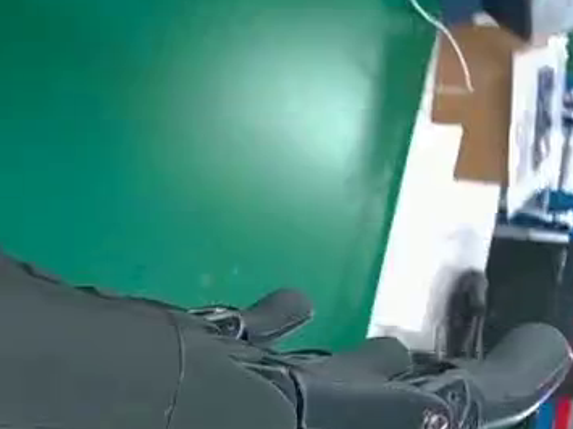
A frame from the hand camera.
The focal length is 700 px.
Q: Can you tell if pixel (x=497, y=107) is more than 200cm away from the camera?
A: No.
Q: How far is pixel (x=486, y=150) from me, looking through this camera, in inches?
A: That's 34.9in.
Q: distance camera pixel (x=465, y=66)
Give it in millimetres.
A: 879mm, roughly.
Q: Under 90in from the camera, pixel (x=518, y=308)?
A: Yes.
